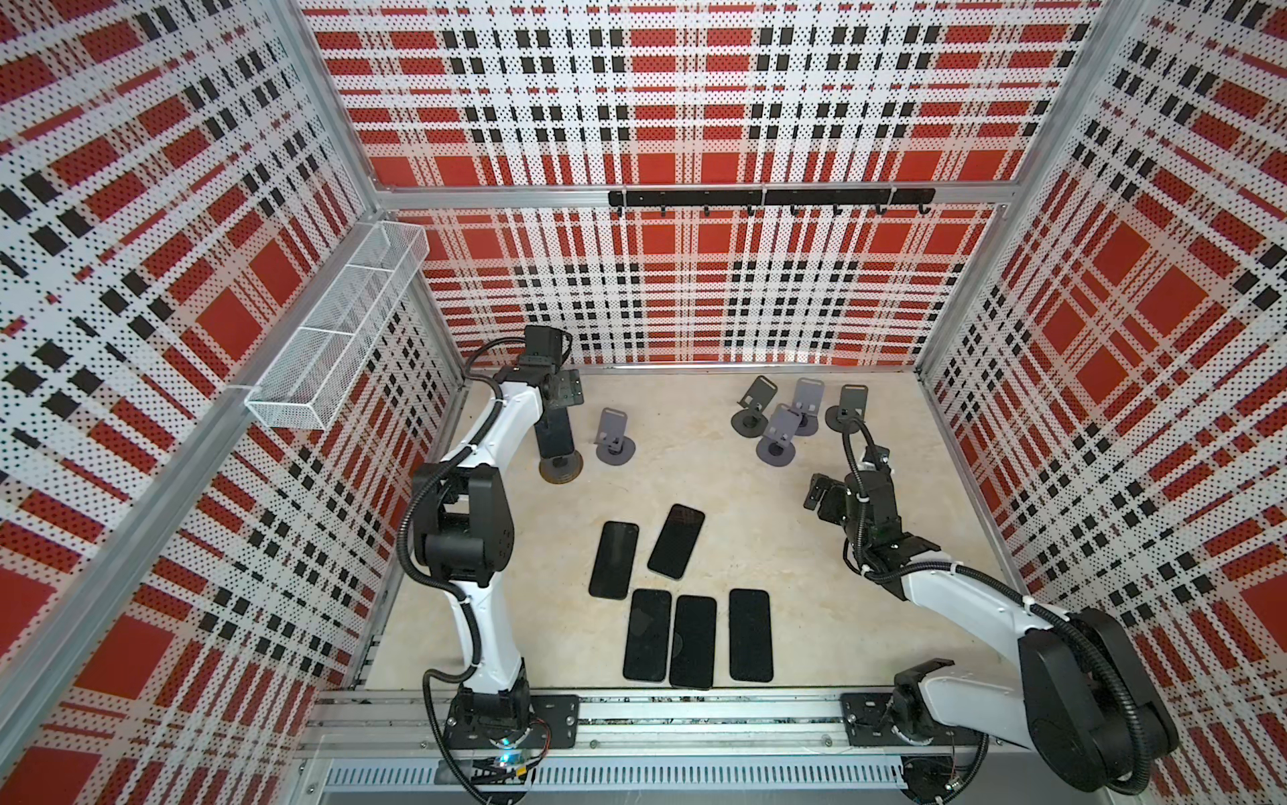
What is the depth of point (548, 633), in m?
0.842
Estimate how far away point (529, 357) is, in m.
0.764
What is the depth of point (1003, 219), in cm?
93.7
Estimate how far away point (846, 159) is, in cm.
88.3
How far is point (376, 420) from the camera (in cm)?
94.1
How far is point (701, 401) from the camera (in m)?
1.181
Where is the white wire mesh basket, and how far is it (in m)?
(319, 365), 0.717 m
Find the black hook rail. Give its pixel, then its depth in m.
(791, 199), 0.899 m
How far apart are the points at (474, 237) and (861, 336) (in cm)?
91.2
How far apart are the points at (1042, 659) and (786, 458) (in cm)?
65.6
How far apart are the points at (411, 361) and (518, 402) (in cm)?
56.6
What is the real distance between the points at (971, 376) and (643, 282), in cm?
76.0
